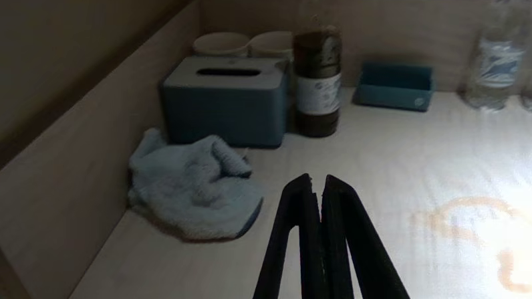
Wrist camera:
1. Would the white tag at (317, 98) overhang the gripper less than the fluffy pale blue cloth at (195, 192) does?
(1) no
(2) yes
(2) yes
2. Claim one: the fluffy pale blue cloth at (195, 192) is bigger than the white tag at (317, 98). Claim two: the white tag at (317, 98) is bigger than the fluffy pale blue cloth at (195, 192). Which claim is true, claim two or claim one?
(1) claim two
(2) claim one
(2) claim one
